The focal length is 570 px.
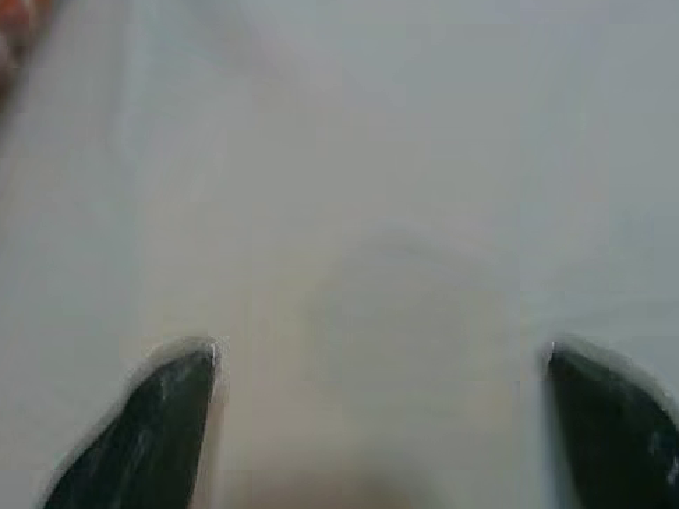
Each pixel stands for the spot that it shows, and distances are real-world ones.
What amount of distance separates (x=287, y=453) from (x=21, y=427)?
0.074 meters

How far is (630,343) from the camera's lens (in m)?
0.113

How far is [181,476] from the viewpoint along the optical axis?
89 millimetres

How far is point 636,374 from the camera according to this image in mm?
109

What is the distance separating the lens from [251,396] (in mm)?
136

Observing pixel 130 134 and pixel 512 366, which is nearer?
pixel 512 366

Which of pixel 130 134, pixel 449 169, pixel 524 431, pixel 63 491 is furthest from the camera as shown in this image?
pixel 130 134

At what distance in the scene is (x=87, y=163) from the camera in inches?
8.53

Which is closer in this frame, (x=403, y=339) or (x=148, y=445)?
(x=148, y=445)

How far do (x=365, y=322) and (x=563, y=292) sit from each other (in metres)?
0.046

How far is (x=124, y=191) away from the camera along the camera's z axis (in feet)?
0.675

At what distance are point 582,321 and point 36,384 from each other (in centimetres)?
14.0

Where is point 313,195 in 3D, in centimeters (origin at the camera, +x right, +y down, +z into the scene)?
(-0.8, -1.8, 17.3)

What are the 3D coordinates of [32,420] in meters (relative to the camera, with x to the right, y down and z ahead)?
(-0.079, 0.043, 0.146)

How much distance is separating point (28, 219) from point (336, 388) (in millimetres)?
131

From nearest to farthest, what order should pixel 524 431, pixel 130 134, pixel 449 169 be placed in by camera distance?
1. pixel 524 431
2. pixel 449 169
3. pixel 130 134

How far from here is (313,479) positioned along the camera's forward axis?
0.389ft

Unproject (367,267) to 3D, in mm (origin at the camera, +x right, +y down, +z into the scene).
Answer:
(7, 3, 148)

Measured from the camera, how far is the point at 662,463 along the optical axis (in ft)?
0.238

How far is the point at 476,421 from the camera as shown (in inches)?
4.52

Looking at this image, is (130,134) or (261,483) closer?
(261,483)

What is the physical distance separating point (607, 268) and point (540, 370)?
0.093 ft

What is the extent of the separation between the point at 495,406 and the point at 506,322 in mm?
20
